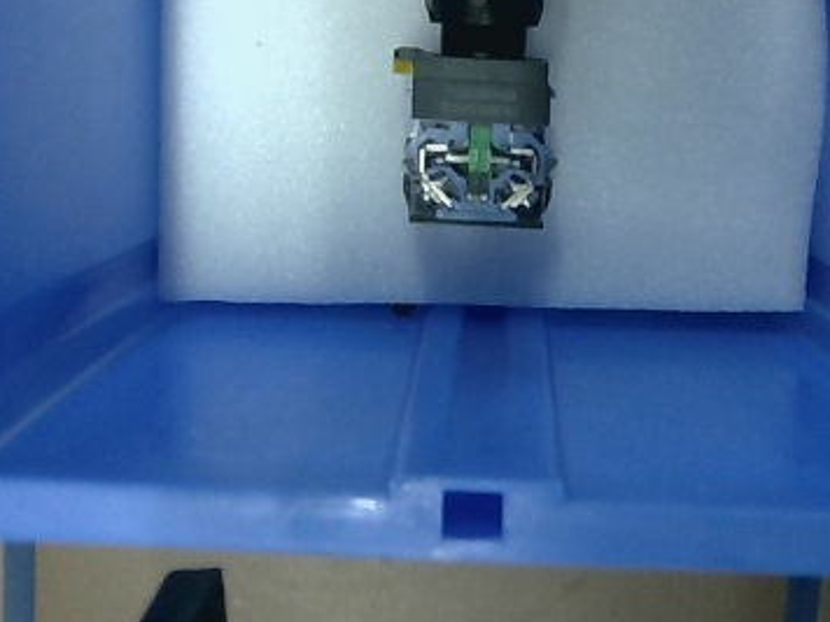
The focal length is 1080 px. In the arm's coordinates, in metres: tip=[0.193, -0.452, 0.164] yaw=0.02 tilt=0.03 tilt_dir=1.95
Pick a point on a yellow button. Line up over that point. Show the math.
Yellow button: pixel (481, 82)
Spot straight below the gripper: (557, 527)
Error right in the image ≈ -0.013 m
Error up in the image ≈ 0.077 m
Image right, in the arm's axes = (cos(yaw), sin(yaw)) = (cos(0.02), sin(0.02)) = (1.000, 0.020)
Image up, in the arm's axes = (-sin(yaw), cos(yaw)) = (-0.020, 1.000)
Move = error right * image right + error up * image up = -0.013 * (1.000, 0.020) + 0.077 * (-0.020, 1.000) = (-0.015, 0.077) m
New position = tip + move = (0.193, -0.452) + (-0.015, 0.077) = (0.178, -0.375) m
Distance to move = sqrt((-0.015)^2 + 0.077^2) = 0.078 m
Lined up to begin with (within 0.02 m)? 0.078 >= 0.02, so no
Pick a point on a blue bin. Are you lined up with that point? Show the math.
Blue bin: pixel (33, 105)
Spot straight below the gripper: (557, 527)
Error right in the image ≈ -0.101 m
Error up in the image ≈ 0.074 m
Image right, in the arm's axes = (cos(yaw), sin(yaw)) = (cos(0.02), sin(0.02)) = (1.000, 0.020)
Image up, in the arm's axes = (-sin(yaw), cos(yaw)) = (-0.020, 1.000)
Move = error right * image right + error up * image up = -0.101 * (1.000, 0.020) + 0.074 * (-0.020, 1.000) = (-0.102, 0.072) m
New position = tip + move = (0.193, -0.452) + (-0.102, 0.072) = (0.091, -0.380) m
Distance to move = sqrt((-0.102)^2 + 0.072^2) = 0.125 m
Lined up (within 0.02 m)? 0.125 >= 0.02, so no
